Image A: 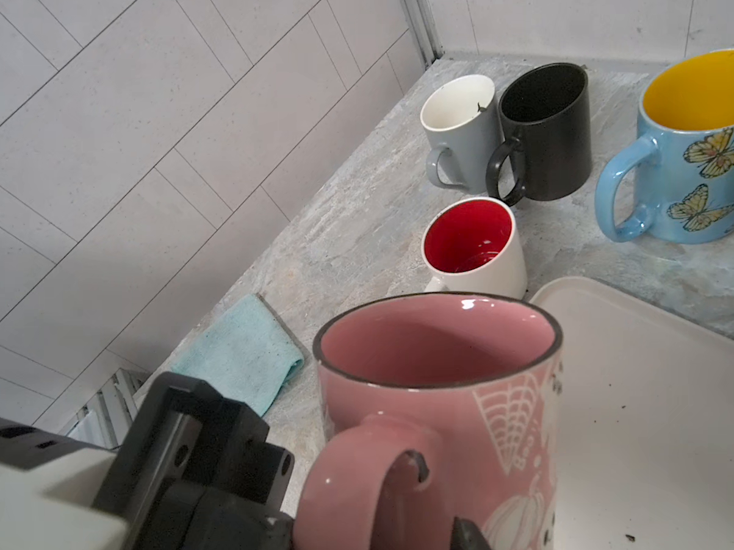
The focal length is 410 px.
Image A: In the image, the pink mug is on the right.
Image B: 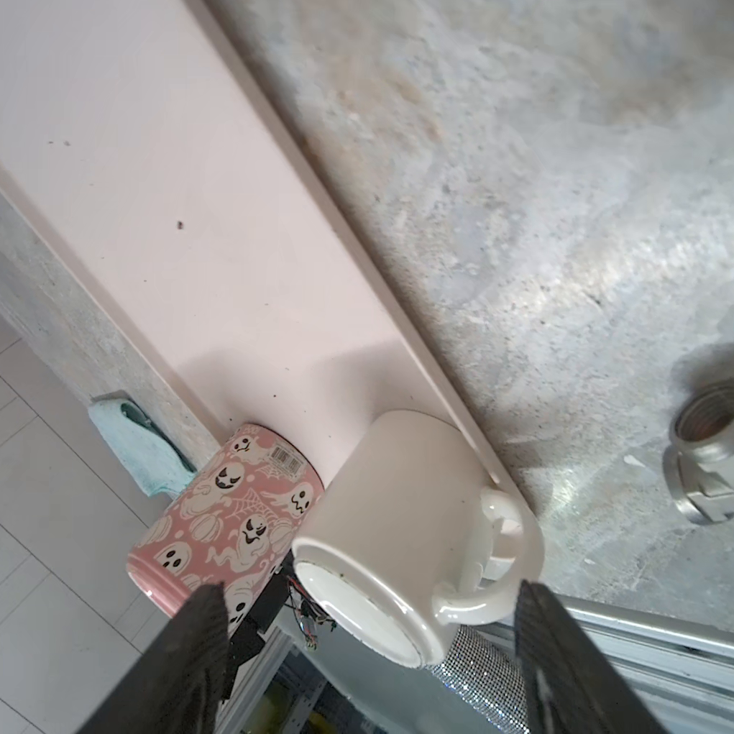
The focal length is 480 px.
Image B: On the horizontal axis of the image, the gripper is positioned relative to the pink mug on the right.
